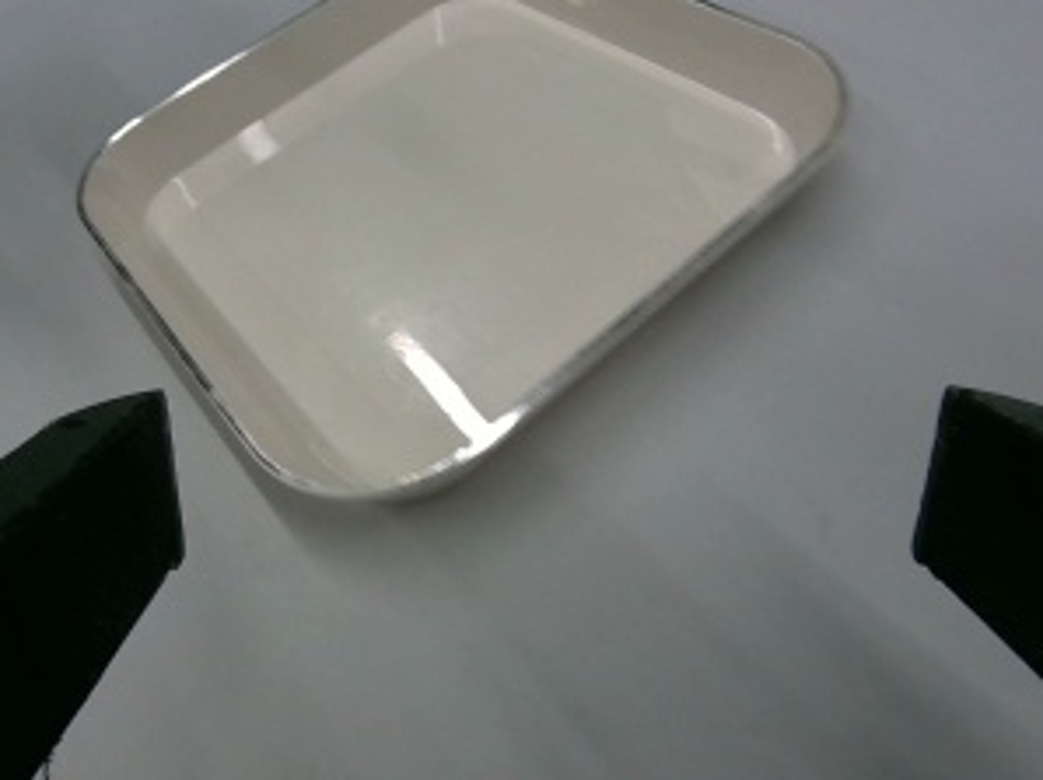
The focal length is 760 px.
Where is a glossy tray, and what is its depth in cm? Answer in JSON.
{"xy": [421, 197], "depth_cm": 19.2}
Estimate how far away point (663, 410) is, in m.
0.147
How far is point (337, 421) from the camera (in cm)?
15.8
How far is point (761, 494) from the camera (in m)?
0.133
